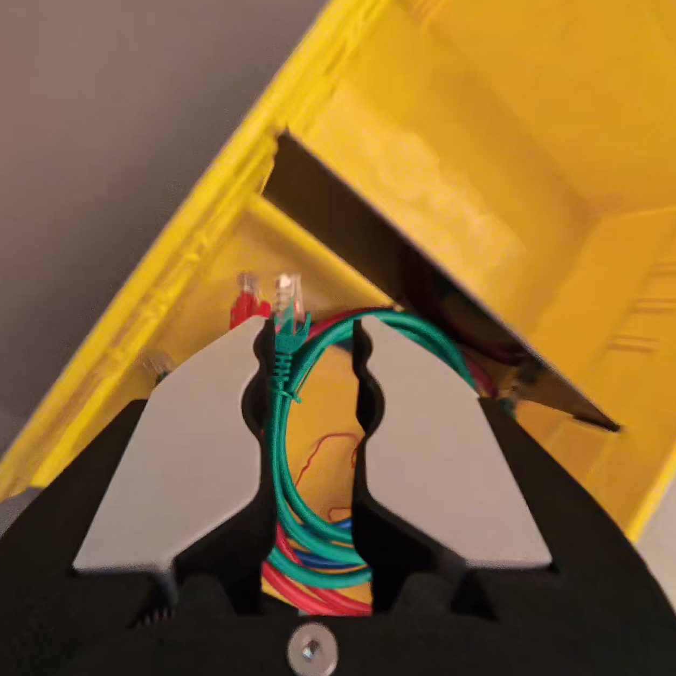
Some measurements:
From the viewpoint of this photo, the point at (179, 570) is 6.2 centimeters away.
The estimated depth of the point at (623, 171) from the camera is 25.4 centimeters.
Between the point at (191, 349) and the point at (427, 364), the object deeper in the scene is the point at (191, 349).
